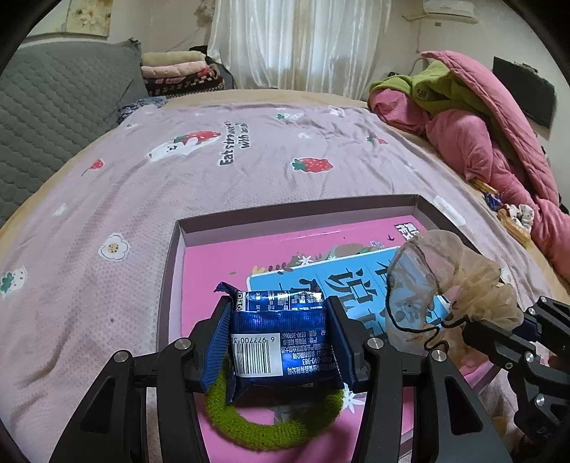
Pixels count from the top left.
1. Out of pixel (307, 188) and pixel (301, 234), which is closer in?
pixel (301, 234)
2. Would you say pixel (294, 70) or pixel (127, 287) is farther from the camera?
pixel (294, 70)
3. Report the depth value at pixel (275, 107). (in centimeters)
63.6
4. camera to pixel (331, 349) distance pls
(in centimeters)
9.7
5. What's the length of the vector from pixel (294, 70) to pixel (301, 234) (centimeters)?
265.8
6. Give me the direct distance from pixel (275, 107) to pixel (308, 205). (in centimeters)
58.7
